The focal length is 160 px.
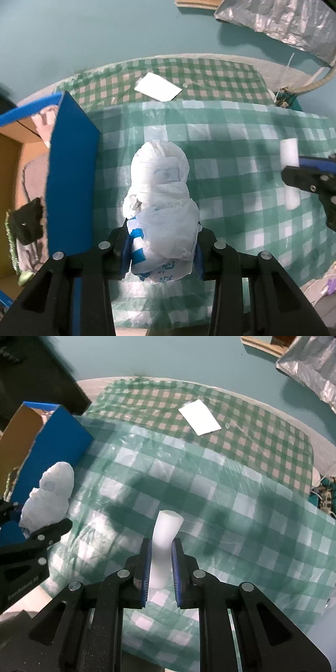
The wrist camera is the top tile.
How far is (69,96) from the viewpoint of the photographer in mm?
137

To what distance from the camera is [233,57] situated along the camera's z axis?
0.649 metres

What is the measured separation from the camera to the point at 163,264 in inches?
2.88

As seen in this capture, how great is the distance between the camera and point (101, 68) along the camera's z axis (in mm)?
626

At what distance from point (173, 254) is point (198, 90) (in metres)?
0.711

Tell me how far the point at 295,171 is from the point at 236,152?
0.135 m

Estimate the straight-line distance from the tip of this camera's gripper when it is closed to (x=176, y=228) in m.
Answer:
0.054

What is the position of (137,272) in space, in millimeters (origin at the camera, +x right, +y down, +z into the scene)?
(-16, 58, 73)

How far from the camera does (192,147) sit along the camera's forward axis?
0.234m

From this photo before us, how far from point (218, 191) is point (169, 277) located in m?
0.159

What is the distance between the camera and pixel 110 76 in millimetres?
649

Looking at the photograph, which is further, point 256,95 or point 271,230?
point 256,95

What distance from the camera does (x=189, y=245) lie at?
76 mm

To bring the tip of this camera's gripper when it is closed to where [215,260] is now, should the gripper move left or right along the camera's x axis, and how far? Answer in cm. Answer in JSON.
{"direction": "right", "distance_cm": 3.1}

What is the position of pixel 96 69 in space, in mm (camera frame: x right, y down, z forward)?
(-351, -504, 625)

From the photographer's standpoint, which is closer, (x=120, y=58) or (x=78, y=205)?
(x=78, y=205)

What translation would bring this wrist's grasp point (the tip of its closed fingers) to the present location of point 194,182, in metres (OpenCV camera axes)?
(0.044, -0.020, 0.093)

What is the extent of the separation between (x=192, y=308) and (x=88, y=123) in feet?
1.047

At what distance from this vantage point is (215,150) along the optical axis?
0.234 m

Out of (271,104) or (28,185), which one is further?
(271,104)

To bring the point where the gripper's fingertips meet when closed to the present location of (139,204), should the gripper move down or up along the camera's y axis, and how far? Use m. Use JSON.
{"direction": "up", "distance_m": 0.019}

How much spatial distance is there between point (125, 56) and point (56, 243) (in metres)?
0.788

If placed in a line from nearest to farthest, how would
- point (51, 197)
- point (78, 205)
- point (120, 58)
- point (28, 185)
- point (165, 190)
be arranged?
point (165, 190), point (51, 197), point (78, 205), point (28, 185), point (120, 58)

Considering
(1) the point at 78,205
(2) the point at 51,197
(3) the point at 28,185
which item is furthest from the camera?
(3) the point at 28,185

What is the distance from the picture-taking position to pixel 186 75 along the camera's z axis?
652 millimetres

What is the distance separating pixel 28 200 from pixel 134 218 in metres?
0.236

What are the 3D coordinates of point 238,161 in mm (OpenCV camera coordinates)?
(109, -11, 231)
